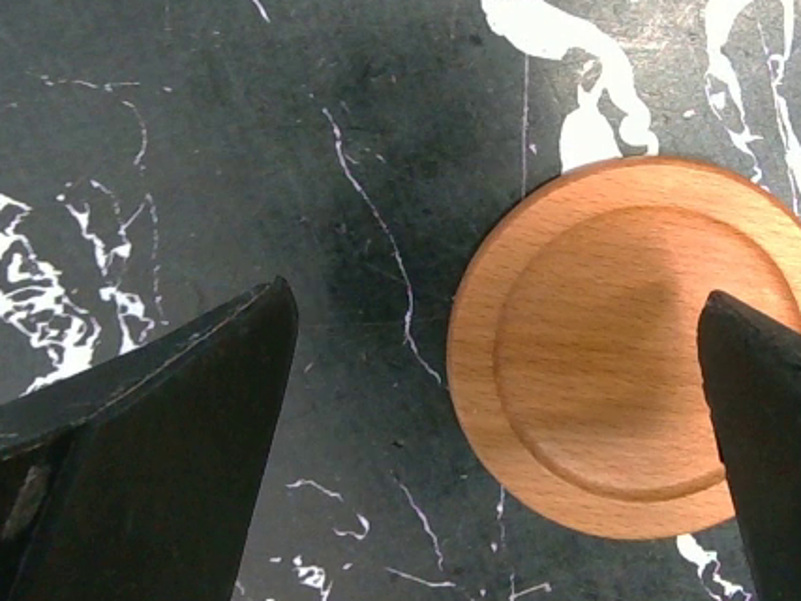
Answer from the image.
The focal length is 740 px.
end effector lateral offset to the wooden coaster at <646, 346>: Right 35 mm
